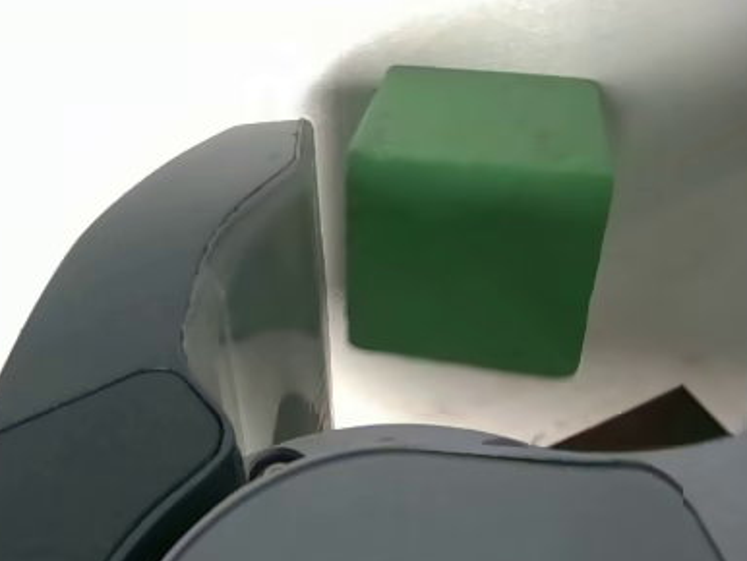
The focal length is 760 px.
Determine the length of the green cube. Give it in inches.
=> 2.1
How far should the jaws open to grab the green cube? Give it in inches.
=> 1.5
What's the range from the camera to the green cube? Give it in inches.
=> 4.4
